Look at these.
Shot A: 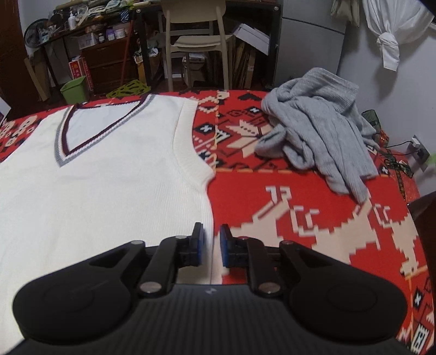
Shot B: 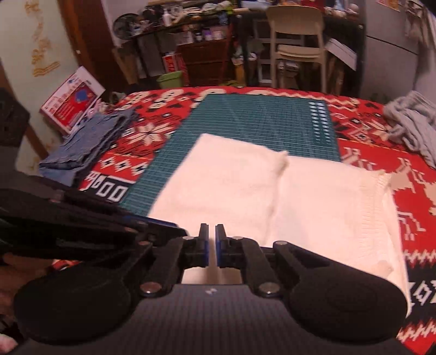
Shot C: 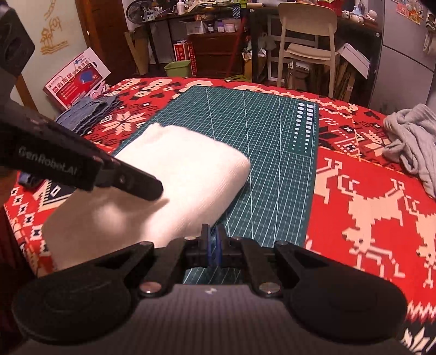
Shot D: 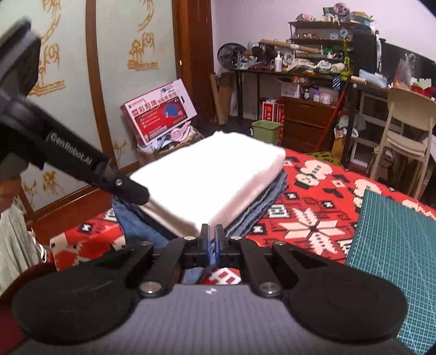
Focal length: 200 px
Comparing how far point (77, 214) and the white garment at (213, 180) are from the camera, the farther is point (77, 214).
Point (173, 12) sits 122.7 cm from the camera.
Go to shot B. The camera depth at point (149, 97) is 57.0 cm.
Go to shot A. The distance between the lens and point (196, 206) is 18.5 cm.
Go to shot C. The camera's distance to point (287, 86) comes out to 150.3 cm.
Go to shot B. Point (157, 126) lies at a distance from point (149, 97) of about 21.1 cm.
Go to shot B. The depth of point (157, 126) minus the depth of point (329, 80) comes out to -86.2 cm.
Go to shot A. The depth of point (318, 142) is 21.0 cm.
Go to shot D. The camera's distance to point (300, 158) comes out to 46.3 cm.
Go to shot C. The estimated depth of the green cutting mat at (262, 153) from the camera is 26.9 cm.
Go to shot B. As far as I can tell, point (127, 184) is 30.7 cm from the camera.
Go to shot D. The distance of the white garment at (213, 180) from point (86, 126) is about 126.5 cm.
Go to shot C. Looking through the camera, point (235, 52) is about 143.1 cm away.
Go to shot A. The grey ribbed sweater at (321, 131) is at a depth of 21.5 cm.
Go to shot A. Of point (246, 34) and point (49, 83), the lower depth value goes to point (246, 34).
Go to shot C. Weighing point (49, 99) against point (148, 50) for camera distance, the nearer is point (49, 99).
